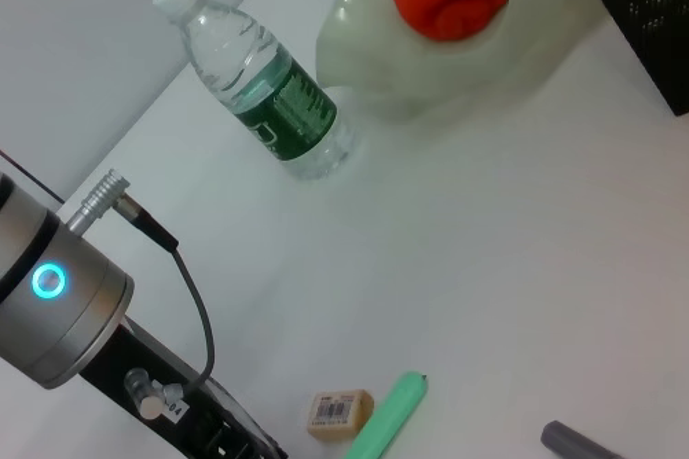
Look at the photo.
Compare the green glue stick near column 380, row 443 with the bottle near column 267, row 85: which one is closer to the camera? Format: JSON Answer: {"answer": "green glue stick"}
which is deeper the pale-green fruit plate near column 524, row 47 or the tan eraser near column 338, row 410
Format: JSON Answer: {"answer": "pale-green fruit plate"}
